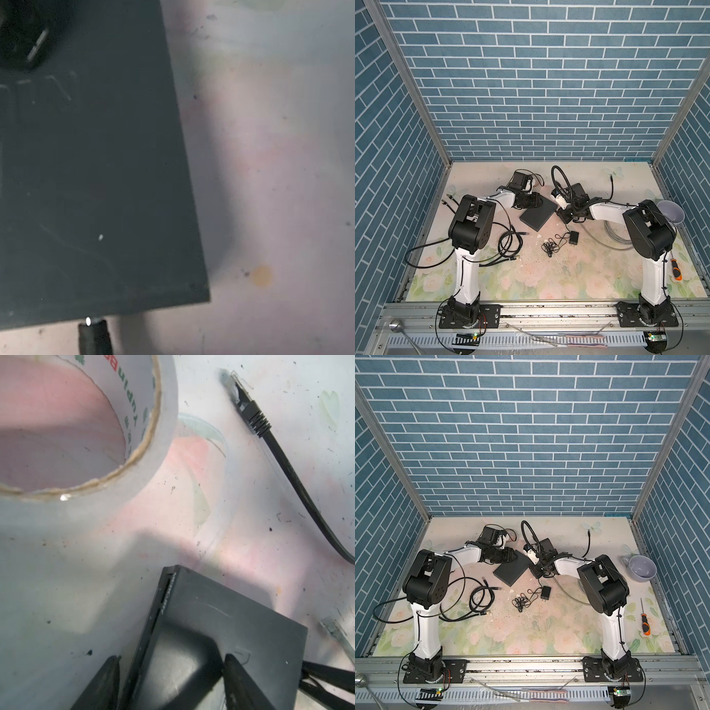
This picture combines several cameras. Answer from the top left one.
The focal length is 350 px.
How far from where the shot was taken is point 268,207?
115 millimetres

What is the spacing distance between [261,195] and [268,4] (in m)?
0.062

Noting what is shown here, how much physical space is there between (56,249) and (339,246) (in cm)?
8.3

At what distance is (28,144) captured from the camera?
0.088 metres

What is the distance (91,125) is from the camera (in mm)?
92

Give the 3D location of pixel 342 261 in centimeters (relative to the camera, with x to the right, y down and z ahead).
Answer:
(4.6, 2.3, 11.5)

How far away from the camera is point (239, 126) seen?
0.392ft

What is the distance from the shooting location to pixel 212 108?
0.392ft

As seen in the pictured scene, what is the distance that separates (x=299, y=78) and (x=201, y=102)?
1.26 inches

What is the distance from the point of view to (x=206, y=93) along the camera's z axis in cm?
12.0

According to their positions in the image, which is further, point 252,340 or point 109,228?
point 252,340

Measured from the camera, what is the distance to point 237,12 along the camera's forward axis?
5.04 inches

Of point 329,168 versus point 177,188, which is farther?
point 329,168

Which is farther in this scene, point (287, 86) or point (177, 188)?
point (287, 86)

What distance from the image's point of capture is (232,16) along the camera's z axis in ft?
0.418

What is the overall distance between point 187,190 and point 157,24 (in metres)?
0.045

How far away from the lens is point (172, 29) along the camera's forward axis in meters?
0.123

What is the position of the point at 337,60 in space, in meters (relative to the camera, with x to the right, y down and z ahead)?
(0.049, -0.035, 0.129)

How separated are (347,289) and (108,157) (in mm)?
78

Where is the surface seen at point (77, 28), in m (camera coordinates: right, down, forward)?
(-0.029, -0.040, 0.099)

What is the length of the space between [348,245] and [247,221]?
29 mm
